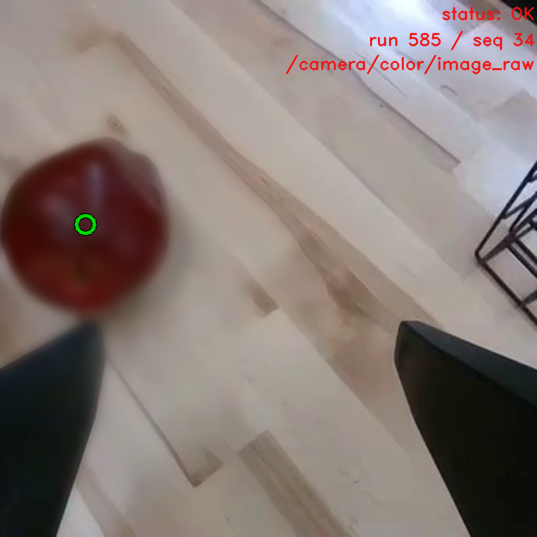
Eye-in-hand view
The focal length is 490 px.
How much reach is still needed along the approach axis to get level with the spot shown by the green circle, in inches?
3.8 inches
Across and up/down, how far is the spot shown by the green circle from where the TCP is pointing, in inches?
2.6 inches left, 0.0 inches up
